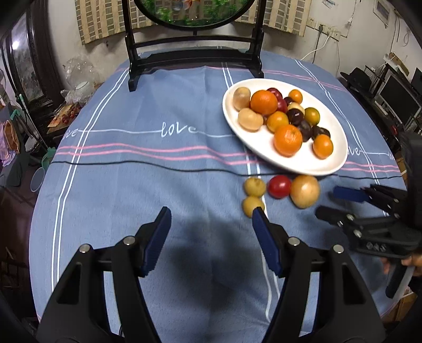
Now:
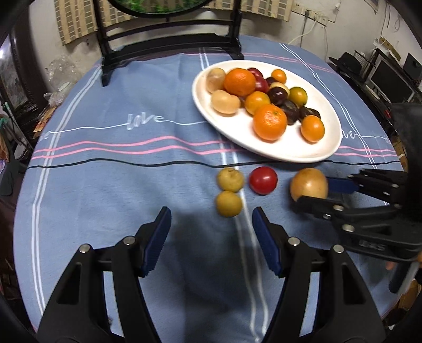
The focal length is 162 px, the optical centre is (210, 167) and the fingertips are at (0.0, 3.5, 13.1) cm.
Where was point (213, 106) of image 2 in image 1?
[240, 122]
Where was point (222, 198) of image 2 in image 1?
[248, 202]
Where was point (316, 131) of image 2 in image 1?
[326, 149]
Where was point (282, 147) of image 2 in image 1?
[297, 161]
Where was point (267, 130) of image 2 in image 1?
[286, 147]
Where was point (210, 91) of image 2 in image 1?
[237, 108]
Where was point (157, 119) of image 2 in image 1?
[190, 129]
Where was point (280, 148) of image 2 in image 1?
[295, 162]
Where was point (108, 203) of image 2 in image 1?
[144, 202]
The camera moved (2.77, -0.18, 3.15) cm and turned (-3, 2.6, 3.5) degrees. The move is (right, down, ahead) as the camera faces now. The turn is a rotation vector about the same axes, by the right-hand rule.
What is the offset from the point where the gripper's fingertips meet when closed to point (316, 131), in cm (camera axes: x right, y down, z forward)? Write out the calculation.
Match in image 1: (326, 149)
Lens distortion: too large to triangulate
Estimated depth ≈ 18.9 cm
Right of the camera ≈ 14.9 cm
Down from the camera ≈ -5.0 cm
From the fingertips = (right, down, depth) - fingertips = (14.9, -5.0, 18.9) - (0.0, 3.5, 13.1) = (14.9, -8.5, 5.8) cm
If I closed now, would that point be between the fingertips? no
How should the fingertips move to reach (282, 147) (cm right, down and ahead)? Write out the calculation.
Match in image 1: (297, 161)
Lens distortion: too large to triangulate
Estimated depth ≈ 20.5 cm
Right of the camera ≈ 9.8 cm
Down from the camera ≈ -2.8 cm
From the fingertips = (right, down, depth) - fingertips = (9.8, -2.8, 20.5) - (0.0, 3.5, 13.1) = (9.8, -6.3, 7.4) cm
If I closed now, would that point be between the fingertips? no
